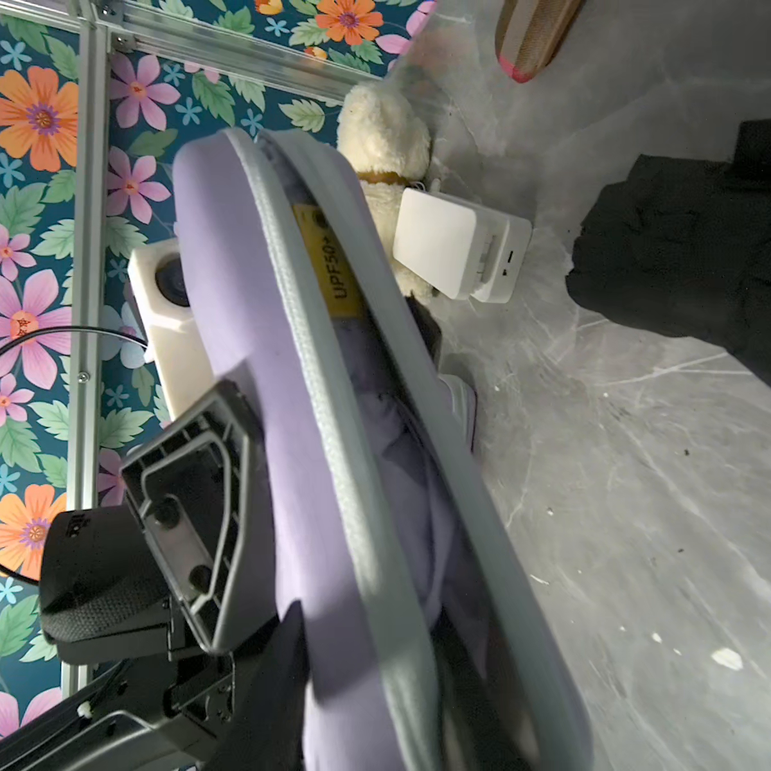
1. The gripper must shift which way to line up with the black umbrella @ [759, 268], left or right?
Right.
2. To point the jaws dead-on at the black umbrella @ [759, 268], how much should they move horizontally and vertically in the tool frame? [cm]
Right 15.3 centimeters, up 4.9 centimeters.
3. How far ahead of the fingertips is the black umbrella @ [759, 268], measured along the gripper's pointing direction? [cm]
Approx. 10.3 centimeters.
